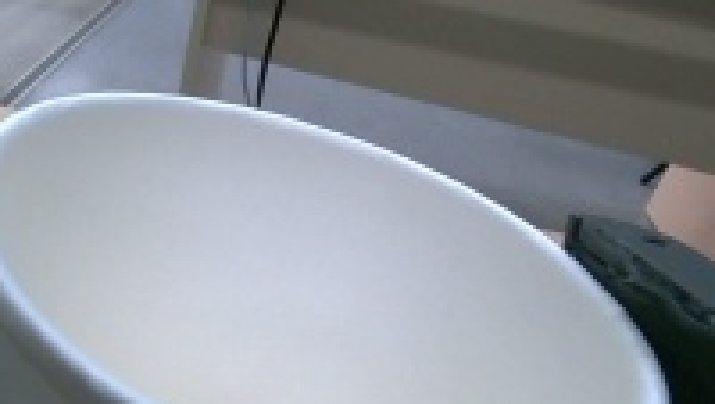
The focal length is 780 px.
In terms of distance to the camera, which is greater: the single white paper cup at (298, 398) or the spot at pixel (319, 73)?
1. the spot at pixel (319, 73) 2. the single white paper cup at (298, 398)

1. the spot at pixel (319, 73)

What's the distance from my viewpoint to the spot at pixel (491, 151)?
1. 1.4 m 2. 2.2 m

2. 2.2 m

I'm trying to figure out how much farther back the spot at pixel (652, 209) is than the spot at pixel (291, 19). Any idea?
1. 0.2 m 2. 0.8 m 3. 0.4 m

2. 0.8 m

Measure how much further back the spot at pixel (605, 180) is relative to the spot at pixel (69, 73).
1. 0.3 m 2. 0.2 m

1. 0.3 m

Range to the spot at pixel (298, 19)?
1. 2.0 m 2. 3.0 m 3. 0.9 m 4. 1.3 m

4. 1.3 m

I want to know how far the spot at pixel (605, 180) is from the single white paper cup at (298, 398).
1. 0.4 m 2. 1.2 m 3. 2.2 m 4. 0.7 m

3. 2.2 m

